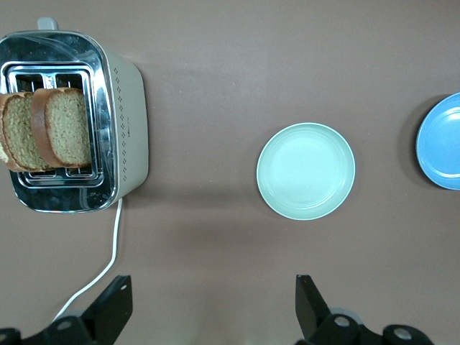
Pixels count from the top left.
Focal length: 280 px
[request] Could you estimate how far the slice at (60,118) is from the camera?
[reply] 35.4 cm
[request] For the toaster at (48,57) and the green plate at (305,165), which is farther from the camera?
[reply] The green plate
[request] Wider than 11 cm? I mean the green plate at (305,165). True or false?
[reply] True
